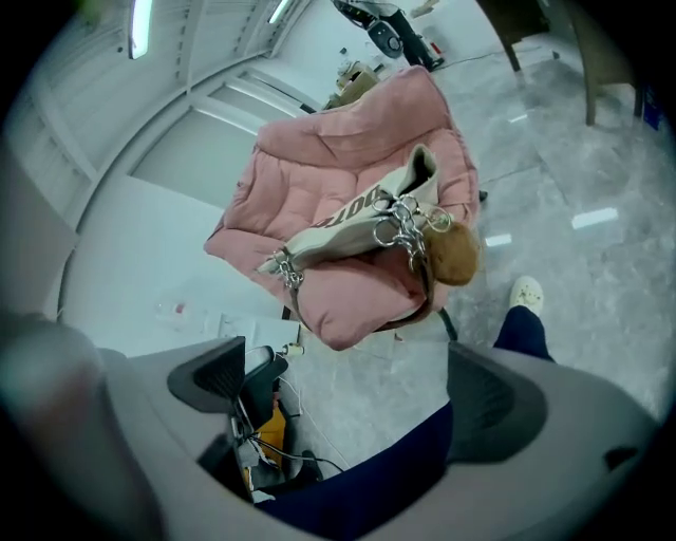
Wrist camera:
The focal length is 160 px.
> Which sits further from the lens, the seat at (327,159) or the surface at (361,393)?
the surface at (361,393)
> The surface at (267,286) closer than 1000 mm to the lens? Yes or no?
yes
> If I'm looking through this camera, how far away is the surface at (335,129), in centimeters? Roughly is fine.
42 cm
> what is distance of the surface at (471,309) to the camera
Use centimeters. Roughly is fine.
48 cm
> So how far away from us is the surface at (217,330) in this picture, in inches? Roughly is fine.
41 in
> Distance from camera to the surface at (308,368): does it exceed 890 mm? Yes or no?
yes
